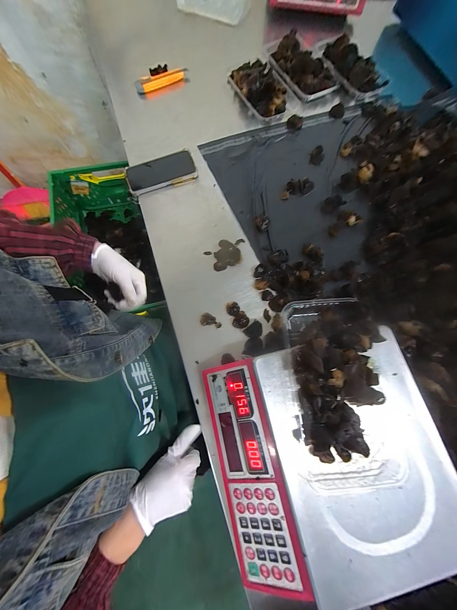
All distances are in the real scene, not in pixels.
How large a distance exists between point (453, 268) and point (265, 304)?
13.92 inches

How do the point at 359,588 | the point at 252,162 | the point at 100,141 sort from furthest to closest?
the point at 100,141 → the point at 252,162 → the point at 359,588

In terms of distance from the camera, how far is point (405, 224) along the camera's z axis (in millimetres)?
456

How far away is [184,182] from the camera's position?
0.53m

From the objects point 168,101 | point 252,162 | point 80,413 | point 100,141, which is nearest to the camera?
point 80,413

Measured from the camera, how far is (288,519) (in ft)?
0.91

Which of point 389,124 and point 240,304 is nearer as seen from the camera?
point 240,304

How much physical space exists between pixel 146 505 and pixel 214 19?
129.7 centimetres

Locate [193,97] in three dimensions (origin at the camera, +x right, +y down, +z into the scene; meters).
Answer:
(-0.106, -0.636, 0.672)

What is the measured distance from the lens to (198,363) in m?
0.41

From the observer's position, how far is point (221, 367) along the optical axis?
0.36 metres

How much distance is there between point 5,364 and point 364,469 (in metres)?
0.40

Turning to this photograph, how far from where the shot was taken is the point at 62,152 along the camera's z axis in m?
1.26

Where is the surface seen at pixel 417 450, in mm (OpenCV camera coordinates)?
(256, 197, 285)

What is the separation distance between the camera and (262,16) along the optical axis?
30.50 inches

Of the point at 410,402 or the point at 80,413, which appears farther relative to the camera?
the point at 410,402

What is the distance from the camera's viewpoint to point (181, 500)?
0.31 m

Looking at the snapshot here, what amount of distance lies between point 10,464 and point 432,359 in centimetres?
55.3

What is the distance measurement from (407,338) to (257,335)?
0.28 metres

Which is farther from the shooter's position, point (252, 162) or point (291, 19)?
point (291, 19)

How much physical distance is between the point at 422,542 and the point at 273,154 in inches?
29.60

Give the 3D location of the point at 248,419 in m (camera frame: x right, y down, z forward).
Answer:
(0.031, 0.177, 0.327)

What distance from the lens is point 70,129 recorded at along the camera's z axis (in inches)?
46.25
